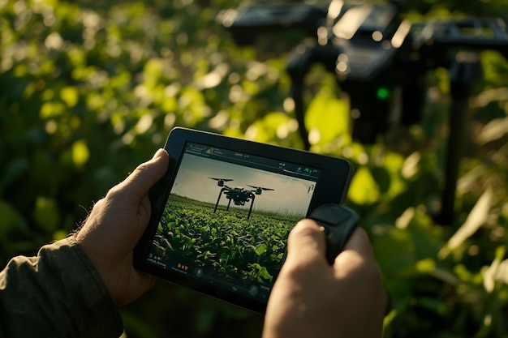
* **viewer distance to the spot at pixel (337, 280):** 70.9 cm
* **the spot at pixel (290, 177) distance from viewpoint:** 86.1 cm
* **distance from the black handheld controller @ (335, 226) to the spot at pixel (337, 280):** 6.5 cm
